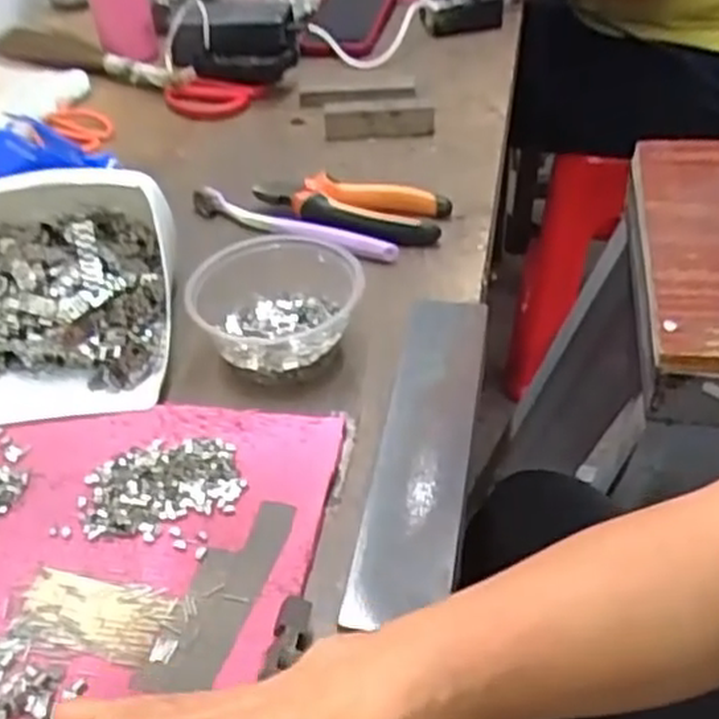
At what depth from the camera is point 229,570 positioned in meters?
0.401

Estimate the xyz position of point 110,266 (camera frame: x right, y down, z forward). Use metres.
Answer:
(-0.160, -0.060, 0.526)

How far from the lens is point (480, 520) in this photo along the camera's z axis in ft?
2.122

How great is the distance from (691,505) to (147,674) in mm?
247

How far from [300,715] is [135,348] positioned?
0.287 metres

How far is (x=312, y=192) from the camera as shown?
2.086ft

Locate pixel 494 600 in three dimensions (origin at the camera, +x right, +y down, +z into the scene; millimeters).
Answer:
(52, 94, 323)

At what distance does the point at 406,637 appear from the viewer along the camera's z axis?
12.18 inches

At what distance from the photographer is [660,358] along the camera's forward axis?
0.576 m

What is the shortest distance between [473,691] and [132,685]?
15.8 centimetres

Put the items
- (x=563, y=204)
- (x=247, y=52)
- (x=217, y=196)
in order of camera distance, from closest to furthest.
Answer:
(x=217, y=196) < (x=247, y=52) < (x=563, y=204)

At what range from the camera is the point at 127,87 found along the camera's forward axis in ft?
2.814

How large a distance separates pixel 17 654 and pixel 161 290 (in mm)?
249

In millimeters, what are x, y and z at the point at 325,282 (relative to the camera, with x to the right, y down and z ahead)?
(-22, -50, 539)

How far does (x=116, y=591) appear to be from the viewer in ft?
1.289

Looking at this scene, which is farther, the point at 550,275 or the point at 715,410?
the point at 550,275

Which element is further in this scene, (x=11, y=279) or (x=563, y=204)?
(x=563, y=204)

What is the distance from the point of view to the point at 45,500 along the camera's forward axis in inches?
17.21

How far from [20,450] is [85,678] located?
0.158 meters

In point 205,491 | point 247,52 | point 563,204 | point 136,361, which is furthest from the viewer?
point 563,204

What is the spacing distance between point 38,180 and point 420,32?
53.3 cm

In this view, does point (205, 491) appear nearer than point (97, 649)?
No

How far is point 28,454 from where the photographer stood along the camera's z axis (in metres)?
0.461
